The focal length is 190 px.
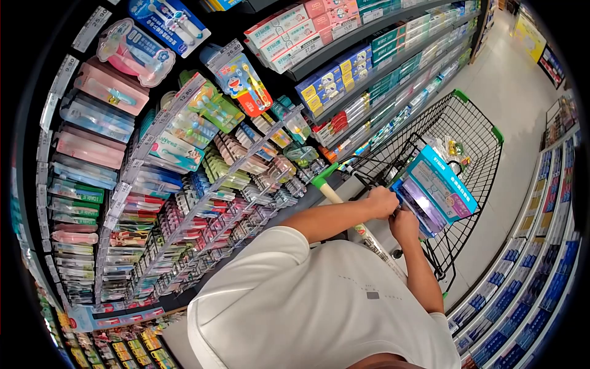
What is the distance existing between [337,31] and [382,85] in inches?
18.90

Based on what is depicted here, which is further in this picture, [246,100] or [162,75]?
[246,100]

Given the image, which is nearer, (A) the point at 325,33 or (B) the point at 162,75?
(B) the point at 162,75

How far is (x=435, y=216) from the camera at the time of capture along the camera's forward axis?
449mm

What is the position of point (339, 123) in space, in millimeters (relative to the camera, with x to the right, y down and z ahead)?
(174, -284, 785)

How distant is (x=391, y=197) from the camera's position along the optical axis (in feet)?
1.54

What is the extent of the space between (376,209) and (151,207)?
2.536 feet

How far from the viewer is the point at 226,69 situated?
0.34m

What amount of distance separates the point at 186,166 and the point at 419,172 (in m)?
0.69

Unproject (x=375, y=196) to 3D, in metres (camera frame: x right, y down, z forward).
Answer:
(0.205, 0.021, 0.480)

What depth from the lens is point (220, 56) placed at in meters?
0.27

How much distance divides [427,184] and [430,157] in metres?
0.09

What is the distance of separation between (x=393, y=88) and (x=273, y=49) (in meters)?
0.76

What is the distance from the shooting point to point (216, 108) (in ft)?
1.46

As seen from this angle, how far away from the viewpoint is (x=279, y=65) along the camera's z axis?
38.4 cm

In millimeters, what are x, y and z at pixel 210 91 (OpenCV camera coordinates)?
(-228, -247, 398)

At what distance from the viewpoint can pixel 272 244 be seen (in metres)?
0.26

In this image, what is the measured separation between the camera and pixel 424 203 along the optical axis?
467 millimetres

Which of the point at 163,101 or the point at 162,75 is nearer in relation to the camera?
the point at 162,75

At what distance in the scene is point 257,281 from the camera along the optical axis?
0.17 metres

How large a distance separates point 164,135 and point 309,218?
0.43 meters
